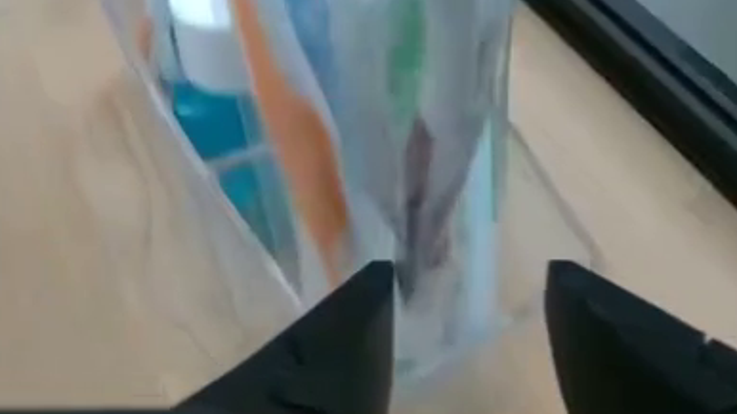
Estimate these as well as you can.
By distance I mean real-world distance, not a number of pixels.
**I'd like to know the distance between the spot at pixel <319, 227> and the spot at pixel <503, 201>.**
4.5 in

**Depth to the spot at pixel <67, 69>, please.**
9.7 in

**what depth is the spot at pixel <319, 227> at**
4.7 in

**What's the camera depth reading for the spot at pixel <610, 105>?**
9.9 in

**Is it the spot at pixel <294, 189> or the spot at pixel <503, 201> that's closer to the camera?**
The spot at pixel <294, 189>

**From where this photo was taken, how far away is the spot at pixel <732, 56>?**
61.4 in

